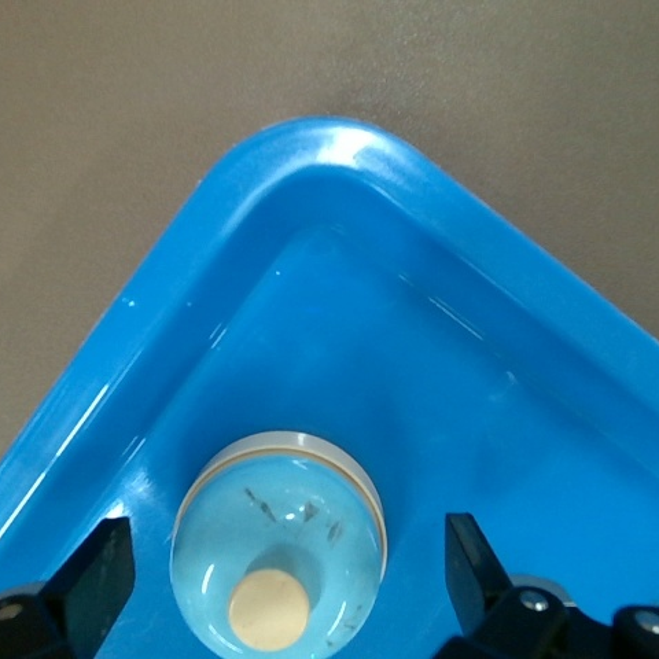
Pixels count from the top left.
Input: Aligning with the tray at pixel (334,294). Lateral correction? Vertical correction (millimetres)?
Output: You'd go 14mm to the right and 71mm up.
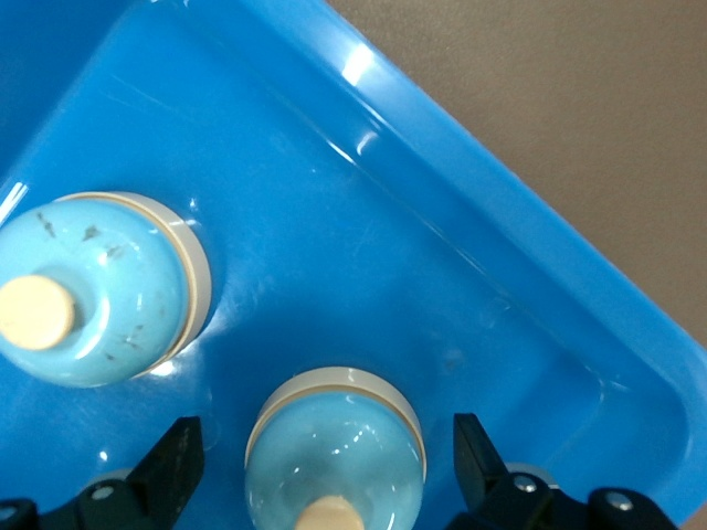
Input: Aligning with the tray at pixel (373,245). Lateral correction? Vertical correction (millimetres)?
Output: You'd go 17mm to the right and 68mm up.
